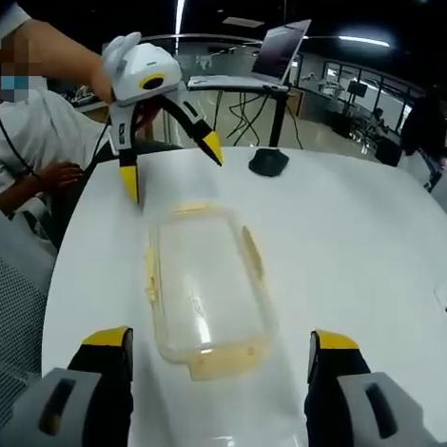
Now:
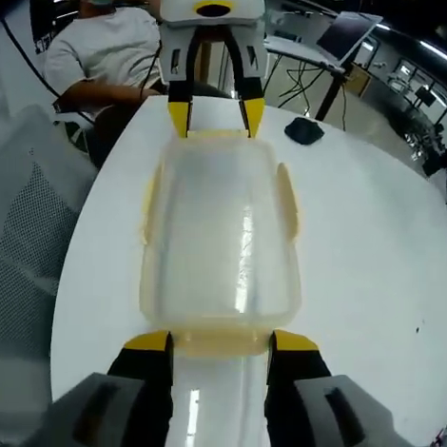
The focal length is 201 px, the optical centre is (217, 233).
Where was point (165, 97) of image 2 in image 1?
[116, 162]
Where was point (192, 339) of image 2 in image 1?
moved
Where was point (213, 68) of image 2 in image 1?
[157, 126]
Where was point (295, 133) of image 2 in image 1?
[260, 167]
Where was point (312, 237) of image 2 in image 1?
[319, 271]
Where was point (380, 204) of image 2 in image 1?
[366, 207]
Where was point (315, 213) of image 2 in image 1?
[312, 244]
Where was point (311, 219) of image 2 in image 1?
[311, 252]
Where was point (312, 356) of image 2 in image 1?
on the gripper
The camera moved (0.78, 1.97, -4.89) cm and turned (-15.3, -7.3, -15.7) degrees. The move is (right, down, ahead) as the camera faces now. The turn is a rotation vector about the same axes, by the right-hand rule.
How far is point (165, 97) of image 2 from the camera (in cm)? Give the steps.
In image 1: (116, 162)
Lens distortion: too large to triangulate
Depth by eye ~ 37.6 cm
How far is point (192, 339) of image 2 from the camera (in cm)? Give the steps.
In image 1: it moved, so can't triangulate
Depth by eye ~ 10.9 cm
